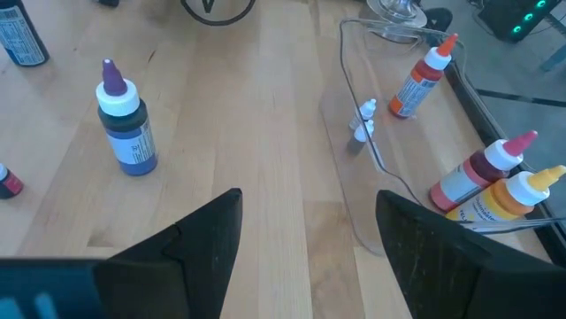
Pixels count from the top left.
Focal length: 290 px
Which is positioned farther from the gripper's fingertips, the orange-red bottle @ (427, 72) or the dark bottle @ (20, 40)? the dark bottle
in this photo, which way does the dark bottle @ (20, 40) have to slide to end up at the red-tipped bottle @ (490, 163): right or left? right
To get the orange-red bottle @ (427, 72) onto the red-tipped bottle @ (490, 163), is the required image direction down or up? down
